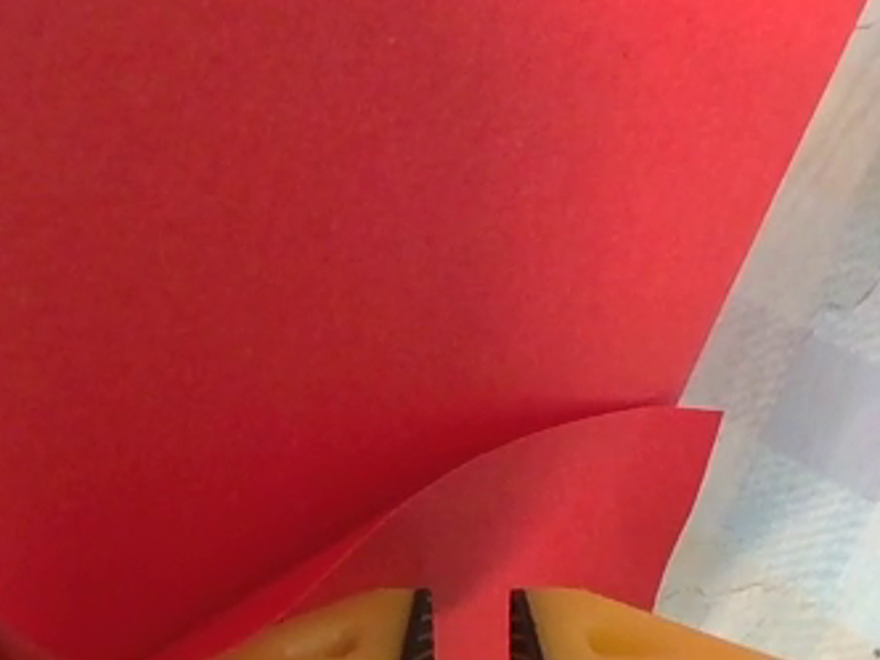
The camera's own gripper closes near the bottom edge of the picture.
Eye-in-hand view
I'm teleoperating. How do I nudge the gripper in its own frame to get to the red paper at pixel (369, 83)? Report lengths in cm. Go 0.7 cm left, 5.2 cm up and 0.4 cm back.
